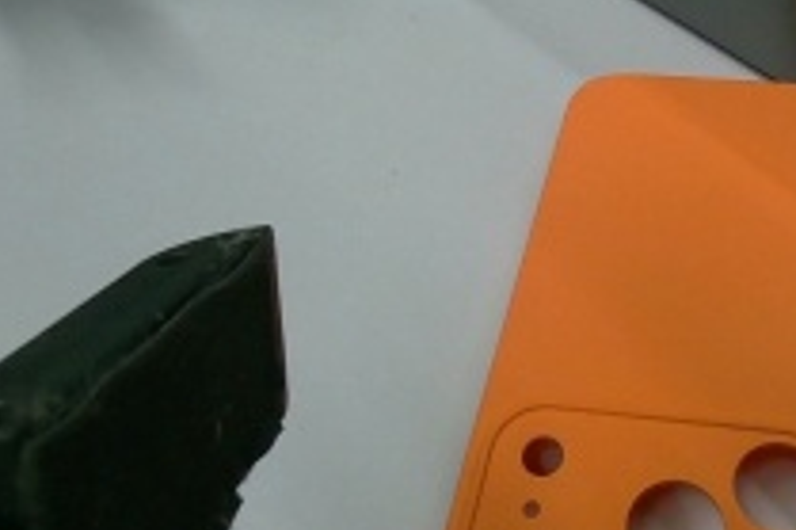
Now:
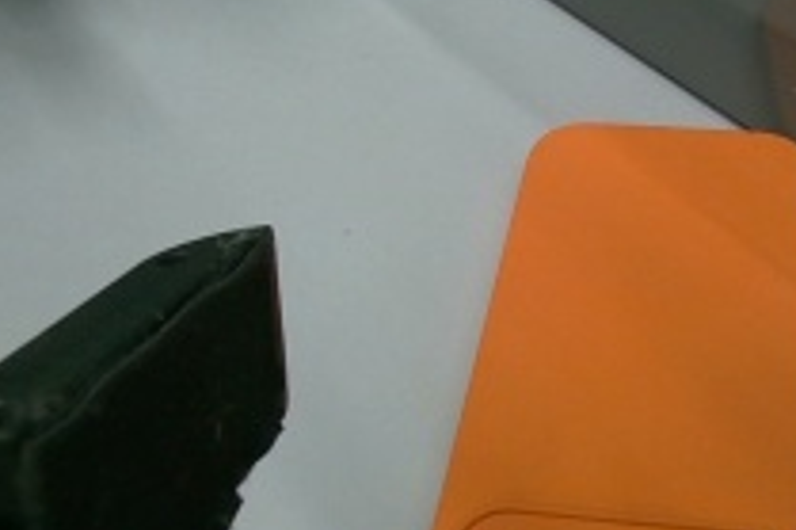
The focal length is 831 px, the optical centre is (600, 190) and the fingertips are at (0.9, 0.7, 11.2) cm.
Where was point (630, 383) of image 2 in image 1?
[665, 299]
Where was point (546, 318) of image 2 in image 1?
[584, 241]
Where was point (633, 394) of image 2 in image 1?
[668, 308]
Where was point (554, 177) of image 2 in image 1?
[592, 121]
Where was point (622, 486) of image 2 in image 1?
[657, 388]
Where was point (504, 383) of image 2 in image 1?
[544, 297]
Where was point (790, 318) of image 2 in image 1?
out of view
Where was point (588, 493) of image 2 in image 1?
[624, 394]
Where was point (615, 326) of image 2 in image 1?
[651, 249]
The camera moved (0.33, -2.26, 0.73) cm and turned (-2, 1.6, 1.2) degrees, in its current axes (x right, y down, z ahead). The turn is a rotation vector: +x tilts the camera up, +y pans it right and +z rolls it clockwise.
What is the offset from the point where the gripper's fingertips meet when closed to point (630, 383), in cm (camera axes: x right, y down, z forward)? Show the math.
In image 1: (665, 299)
Lens distortion: small
With the camera's turn undone = (665, 299) rotated by (2, -1.6, -1.2) degrees = (643, 268)
Disparity in y = 268 − 383 = -115 px
Pixels from centre = 268 − 190 = 78 px
Depth = (focal length × move down − pixels from centre × move ahead) ÷ disparity = (831 × (-2.26) − 78 × 0.73) ÷ (-115) = (-1878.06 − 56.94) ÷ (-115) = -1935 ÷ (-115) = 16.8 cm
Right of the camera = (x − centre x) × depth ÷ focal length = (630 − 600) × 16.8 ÷ 831 = 0.6 cm
Down from the camera = (y − centre y) × depth ÷ focal length = (383 − 190) × 16.8 ÷ 831 = 3.9 cm
From the fingertips = (right, down, depth) − fingertips = (0.6, 3.9, 16.8) − (0.9, 0.7, 11.2) = (-0.3, 3.2, 5.6) cm
If I closed now, would that point be between the fingertips? no
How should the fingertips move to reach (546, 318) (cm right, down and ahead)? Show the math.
In image 1: (584, 241)
Lens distortion: small
With the camera's turn undone = (584, 241) rotated by (2, -1.6, -1.2) degrees = (562, 213)
Disparity in y = 213 − 318 = -105 px
Pixels from centre = 213 − 190 = 23 px
Depth = (focal length × move down − pixels from centre × move ahead) ÷ disparity = (831 × (-2.26) − 23 × 0.73) ÷ (-105) = (-1878.06 − 16.79) ÷ (-105) = -1894.85 ÷ (-105) = 18.0 cm
Right of the camera = (x − centre x) × depth ÷ focal length = (546 − 600) × 18.0 ÷ 831 = -1.2 cm
Down from the camera = (y − centre y) × depth ÷ focal length = (318 − 190) × 18.0 ÷ 831 = 2.8 cm
From the fingertips = (right, down, depth) − fingertips = (-1.2, 2.8, 18.0) − (0.9, 0.7, 11.2) = (-2.1, 2.1, 6.8) cm
If I closed now, would that point be between the fingertips? no
